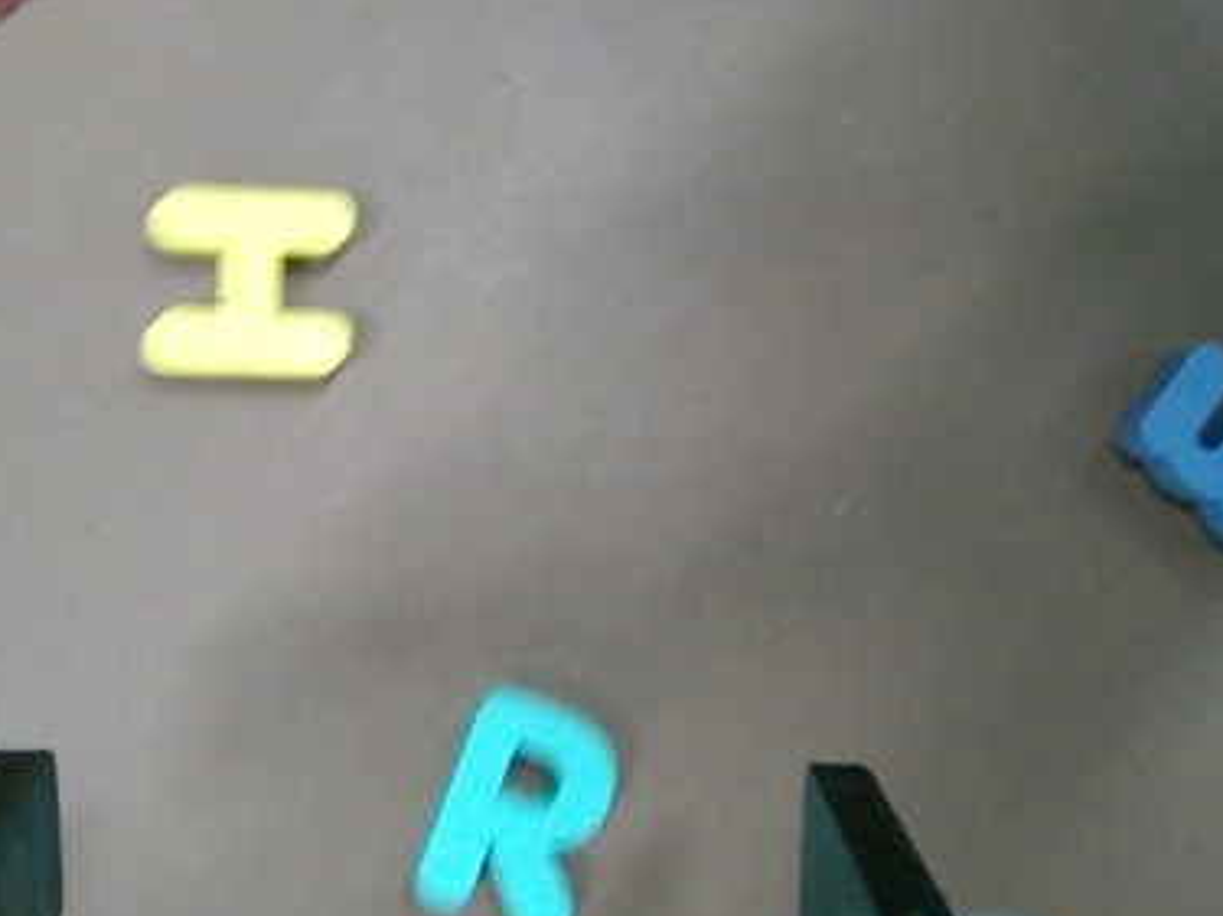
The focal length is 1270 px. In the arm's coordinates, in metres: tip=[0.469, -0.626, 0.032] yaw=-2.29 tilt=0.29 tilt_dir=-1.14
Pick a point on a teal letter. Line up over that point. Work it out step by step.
Teal letter: at (520, 810)
Going straight down, the gripper lands at: (419, 775)
Gap right in the picture ≈ 0.016 m
Gap up in the picture ≈ -0.005 m
Picture right, in the arm's axes = (cos(yaw), sin(yaw)) = (cos(-2.29), sin(-2.29)) = (-0.659, -0.752)
Picture up, in the arm's axes = (-sin(yaw), cos(yaw)) = (0.752, -0.659)
Move = gap right · picture right + gap up · picture up = 0.016 · (-0.659, -0.752) + (-0.005) · (0.752, -0.659) = (-0.014, -0.009) m
Target = tip + move = (0.469, -0.626) + (-0.014, -0.009) = (0.455, -0.635) m
Distance to move = √((-0.014)² + (-0.009)²) = 0.017 m
Lined up before the move (within 0.02 m)? 0.017 < 0.02, so yes
